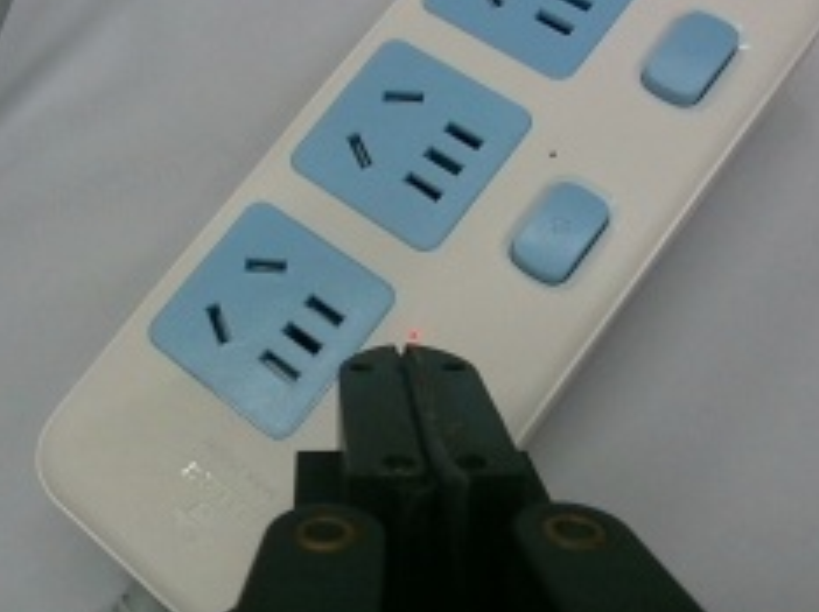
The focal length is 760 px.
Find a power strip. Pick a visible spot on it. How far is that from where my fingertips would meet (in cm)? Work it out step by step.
Where the fingertips would meet: at (404, 407), depth ≈ 11.4 cm
Power strip: at (467, 201), depth ≈ 13.8 cm
Forward = object depth - fingertip depth = 13.8 - 11.4 = 2.4 cm
Right of the fingertips ≈ 1.4 cm
Down from the fingertips ≈ -3.6 cm
Distance = √(forward² + right² + down²) = √(2.4² + 1.4² + (-3.6)²) = 4.5 cm
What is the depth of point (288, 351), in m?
0.136
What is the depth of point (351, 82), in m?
0.148
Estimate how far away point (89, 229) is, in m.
0.184
